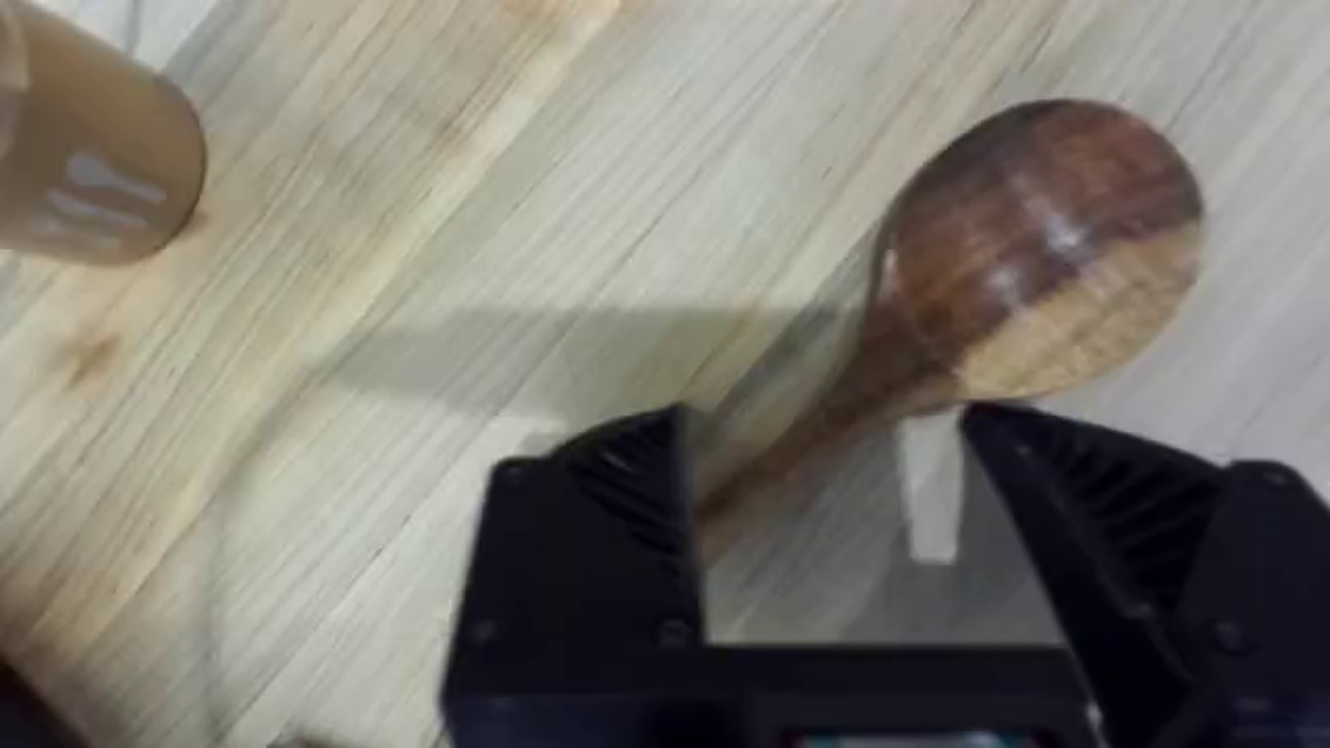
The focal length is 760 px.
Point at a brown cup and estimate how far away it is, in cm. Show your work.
Position in the image: (98, 123)
Endpoints: (102, 42), (102, 262)
Apparent size = 262 − 42 = 220 px
Actual size ≈ 5.6 cm
Distance from the camera = focal length × actual size / apparent size = 760 × 5.6 / 220 = 19.3 cm
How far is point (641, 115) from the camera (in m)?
0.213
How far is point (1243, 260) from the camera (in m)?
0.202
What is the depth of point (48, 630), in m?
0.217
